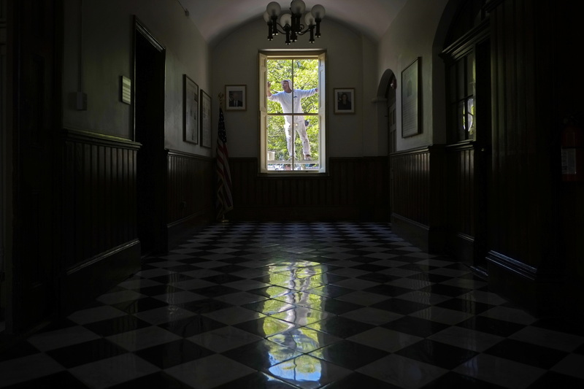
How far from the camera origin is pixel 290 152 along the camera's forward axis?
9.30 meters

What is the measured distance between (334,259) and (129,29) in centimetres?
292

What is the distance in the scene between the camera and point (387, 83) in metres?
8.48

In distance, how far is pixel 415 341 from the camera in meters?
2.41

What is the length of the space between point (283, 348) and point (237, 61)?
7.53 m

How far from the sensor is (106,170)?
3652mm

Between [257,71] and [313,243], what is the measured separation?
4305 millimetres

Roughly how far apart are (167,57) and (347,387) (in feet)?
15.5

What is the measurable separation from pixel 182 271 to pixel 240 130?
5.15 m

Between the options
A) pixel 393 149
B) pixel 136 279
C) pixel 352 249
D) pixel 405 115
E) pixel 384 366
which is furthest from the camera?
pixel 393 149

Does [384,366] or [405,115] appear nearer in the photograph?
[384,366]

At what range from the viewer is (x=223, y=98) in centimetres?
897

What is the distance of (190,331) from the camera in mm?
2572

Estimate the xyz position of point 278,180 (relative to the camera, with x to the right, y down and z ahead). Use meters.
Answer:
(-0.26, -0.26, 9.09)

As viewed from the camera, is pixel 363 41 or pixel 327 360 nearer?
pixel 327 360

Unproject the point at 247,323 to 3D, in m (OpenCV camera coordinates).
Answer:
(-0.25, 0.74, 2.71)

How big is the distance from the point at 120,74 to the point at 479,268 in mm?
3491

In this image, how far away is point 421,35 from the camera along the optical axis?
576cm

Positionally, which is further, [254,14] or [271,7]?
[254,14]

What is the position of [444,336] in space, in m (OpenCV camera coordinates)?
(0.79, 0.74, 2.48)

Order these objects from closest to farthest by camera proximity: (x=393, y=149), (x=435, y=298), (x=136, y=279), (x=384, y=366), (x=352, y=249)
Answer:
(x=384, y=366) → (x=435, y=298) → (x=136, y=279) → (x=352, y=249) → (x=393, y=149)

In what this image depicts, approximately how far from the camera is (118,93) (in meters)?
4.02

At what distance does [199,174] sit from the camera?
746 centimetres
